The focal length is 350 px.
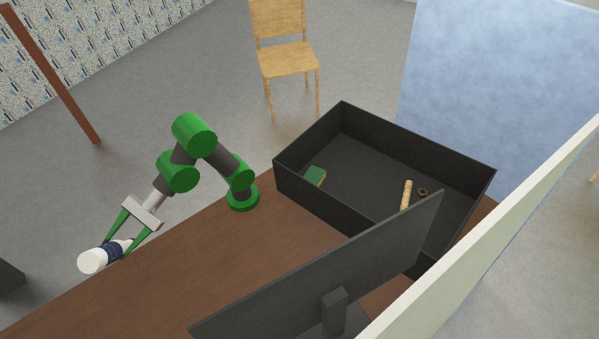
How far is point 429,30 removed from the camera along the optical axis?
1.39 metres

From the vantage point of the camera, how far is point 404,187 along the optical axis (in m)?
1.28

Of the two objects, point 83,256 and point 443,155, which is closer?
point 83,256

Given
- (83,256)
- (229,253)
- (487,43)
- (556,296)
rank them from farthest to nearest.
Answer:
(556,296) > (487,43) > (229,253) > (83,256)

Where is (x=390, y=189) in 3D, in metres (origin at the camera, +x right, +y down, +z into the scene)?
(0.334, 0.074, 1.274)

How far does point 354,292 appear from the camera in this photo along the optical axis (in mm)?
846

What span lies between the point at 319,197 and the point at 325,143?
367 mm

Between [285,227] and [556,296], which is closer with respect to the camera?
[285,227]

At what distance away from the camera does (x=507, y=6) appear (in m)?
1.12

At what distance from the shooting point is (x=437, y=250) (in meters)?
1.11

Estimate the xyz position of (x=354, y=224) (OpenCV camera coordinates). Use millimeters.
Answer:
(171, 171, 1076)

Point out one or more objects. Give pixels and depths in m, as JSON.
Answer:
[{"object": "bottle", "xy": [102, 256], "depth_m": 0.930}]

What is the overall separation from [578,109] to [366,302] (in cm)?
90.5

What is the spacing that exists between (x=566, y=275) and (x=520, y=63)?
1.41 m

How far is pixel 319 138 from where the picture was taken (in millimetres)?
1365

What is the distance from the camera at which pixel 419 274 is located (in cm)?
100.4

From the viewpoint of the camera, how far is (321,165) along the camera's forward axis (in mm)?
1371

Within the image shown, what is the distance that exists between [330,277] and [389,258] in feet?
0.61
